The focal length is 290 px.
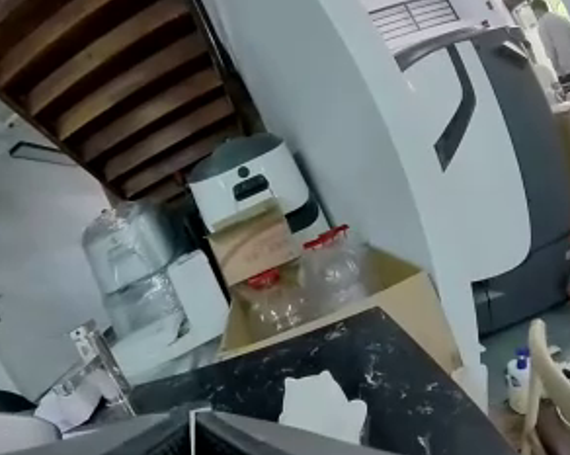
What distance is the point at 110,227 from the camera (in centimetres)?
137.6

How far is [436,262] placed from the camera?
0.734 m

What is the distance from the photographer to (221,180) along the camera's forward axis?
1.325m

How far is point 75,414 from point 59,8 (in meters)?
1.907

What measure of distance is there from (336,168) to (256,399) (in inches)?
38.63

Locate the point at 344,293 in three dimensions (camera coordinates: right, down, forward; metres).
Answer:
(0.211, 0.225, 1.039)

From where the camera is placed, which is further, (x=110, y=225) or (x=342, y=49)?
(x=110, y=225)

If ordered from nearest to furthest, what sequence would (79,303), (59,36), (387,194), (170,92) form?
(387,194) < (59,36) < (170,92) < (79,303)

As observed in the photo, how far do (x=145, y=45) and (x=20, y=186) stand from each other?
2347 millimetres

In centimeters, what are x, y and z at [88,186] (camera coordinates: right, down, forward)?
(-278.0, -67.9, 365.2)

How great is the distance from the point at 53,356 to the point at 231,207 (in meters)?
2.421

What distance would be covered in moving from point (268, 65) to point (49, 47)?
1.191 metres

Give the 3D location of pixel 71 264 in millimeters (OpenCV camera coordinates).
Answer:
(-2455, 392, 2810)

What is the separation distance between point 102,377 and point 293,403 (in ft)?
1.276

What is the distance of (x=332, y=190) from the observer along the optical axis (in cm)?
138.0

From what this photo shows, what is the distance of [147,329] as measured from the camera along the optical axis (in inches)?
51.03

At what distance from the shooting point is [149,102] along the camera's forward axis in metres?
1.859

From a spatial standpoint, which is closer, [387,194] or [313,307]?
[387,194]

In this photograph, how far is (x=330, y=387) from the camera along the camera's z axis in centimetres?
27.1

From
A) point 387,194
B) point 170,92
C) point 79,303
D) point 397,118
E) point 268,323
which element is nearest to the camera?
point 397,118

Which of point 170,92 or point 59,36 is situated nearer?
point 59,36

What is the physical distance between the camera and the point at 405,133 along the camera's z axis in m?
0.699

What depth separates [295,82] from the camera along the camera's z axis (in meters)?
1.147
